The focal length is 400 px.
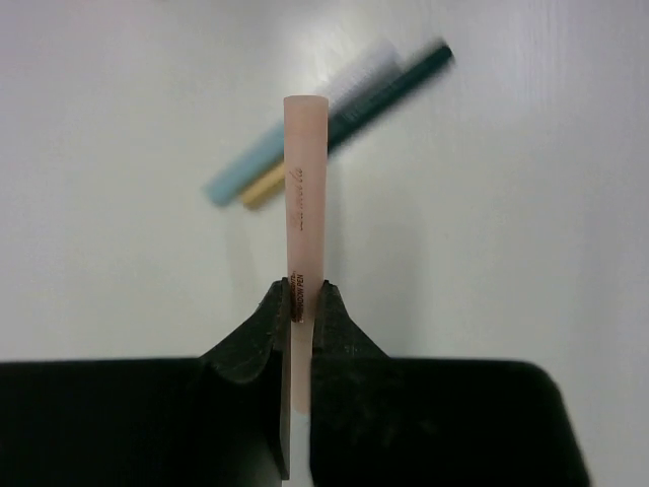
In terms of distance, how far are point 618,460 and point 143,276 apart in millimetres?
301

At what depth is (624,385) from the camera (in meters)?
0.23

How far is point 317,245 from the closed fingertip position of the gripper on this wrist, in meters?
0.03

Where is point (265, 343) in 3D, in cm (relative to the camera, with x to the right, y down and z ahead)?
(-1.4, 2.2, 8.9)

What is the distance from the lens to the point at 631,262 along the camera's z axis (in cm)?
21.5

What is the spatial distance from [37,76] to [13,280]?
4.61 inches

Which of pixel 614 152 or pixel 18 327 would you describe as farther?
pixel 18 327

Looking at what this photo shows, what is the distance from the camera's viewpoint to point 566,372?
22.7 centimetres

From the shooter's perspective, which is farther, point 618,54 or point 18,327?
point 18,327

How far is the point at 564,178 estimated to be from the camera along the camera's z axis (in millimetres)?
208

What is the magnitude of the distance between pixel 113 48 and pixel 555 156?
0.24 meters

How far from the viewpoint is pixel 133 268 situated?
228 millimetres

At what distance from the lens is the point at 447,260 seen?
21.9cm

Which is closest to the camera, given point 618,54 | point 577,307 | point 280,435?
point 280,435

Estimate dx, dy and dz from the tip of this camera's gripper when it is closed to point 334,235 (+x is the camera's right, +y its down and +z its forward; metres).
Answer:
(0.010, -0.023, 0.070)

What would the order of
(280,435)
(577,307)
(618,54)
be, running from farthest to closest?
(577,307)
(618,54)
(280,435)

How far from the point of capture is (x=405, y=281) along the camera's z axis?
22.2 centimetres

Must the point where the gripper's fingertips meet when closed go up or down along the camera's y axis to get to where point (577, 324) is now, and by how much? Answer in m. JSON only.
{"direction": "down", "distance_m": 0.027}

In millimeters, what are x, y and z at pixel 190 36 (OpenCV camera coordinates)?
(-72, -108, 204)

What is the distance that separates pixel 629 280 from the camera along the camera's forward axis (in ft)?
0.71

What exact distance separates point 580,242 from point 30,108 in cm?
30.8

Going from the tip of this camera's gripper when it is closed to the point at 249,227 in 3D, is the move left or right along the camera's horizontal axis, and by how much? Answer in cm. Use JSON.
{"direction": "left", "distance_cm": 3.7}

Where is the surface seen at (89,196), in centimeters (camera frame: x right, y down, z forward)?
(-13.4, -2.7, 22.1)

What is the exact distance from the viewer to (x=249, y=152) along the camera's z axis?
213 mm

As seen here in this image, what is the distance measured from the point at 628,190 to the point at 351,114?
0.497 feet

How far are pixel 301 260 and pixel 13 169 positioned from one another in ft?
0.64
